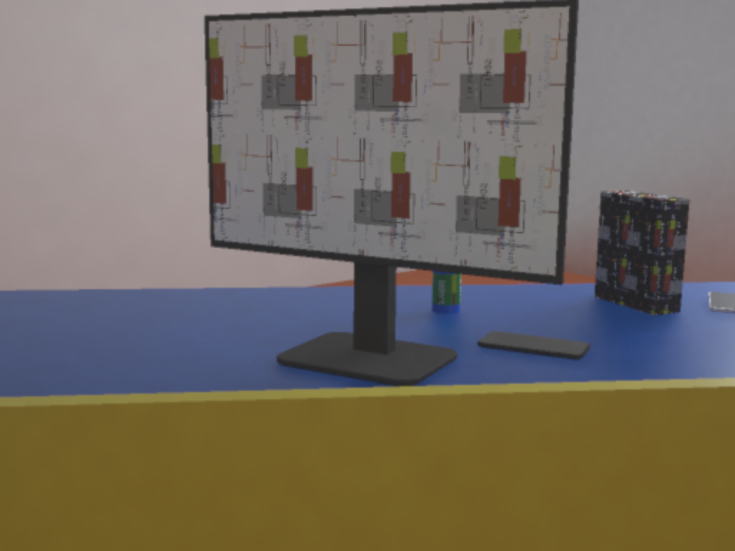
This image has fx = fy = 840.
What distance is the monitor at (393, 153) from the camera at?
1121 mm

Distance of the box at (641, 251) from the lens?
1487 mm

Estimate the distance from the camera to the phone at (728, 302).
1538 mm

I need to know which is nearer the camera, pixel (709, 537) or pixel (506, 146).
Pixel (709, 537)

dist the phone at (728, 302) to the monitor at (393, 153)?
786 mm

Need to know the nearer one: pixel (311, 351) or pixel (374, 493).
Pixel (374, 493)

